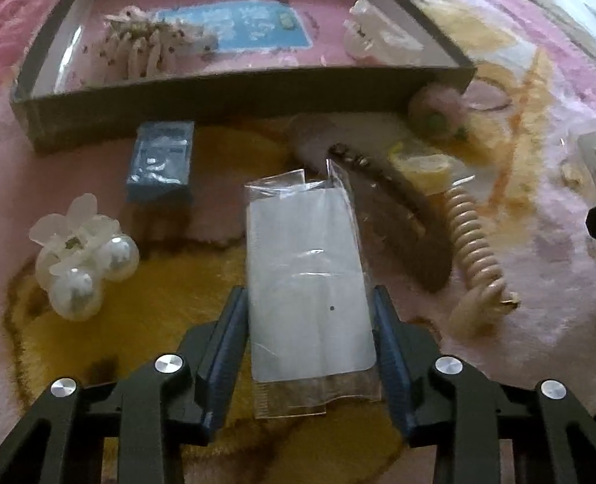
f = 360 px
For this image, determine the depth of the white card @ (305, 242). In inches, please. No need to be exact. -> approximately 5 inches
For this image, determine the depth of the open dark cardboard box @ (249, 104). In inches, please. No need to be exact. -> approximately 7 inches
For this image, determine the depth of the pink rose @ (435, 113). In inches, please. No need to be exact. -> approximately 8 inches
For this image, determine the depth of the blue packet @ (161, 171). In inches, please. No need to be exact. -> approximately 6 inches
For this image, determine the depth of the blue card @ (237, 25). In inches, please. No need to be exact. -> approximately 10 inches
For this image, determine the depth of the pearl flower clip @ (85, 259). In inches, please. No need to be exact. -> approximately 5 inches
